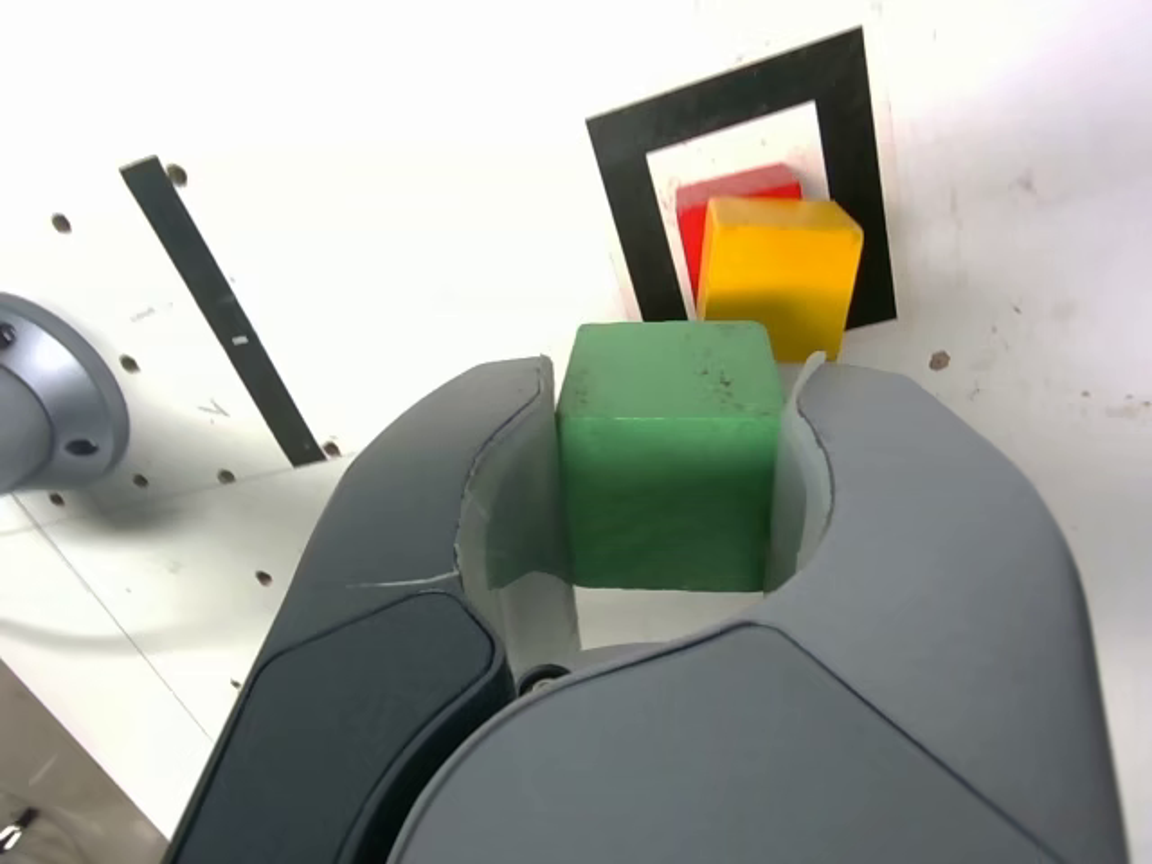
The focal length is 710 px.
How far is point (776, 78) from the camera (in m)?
0.242
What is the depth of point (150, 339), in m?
0.326
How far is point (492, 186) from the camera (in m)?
0.272
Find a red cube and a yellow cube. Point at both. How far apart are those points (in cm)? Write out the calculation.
Red cube: pixel (774, 180), depth ≈ 23.0 cm
Yellow cube: pixel (782, 260), depth ≈ 19.5 cm
Difference in the image plane ≈ 3.6 cm
Depth difference = 23.0 - 19.5 = 3.5 cm
Straight-line distance = √(difference in the image plane² + depth difference²) = √(3.6² + 3.5²) = 5.0 cm
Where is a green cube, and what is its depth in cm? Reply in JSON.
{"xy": [666, 522], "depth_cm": 11.8}
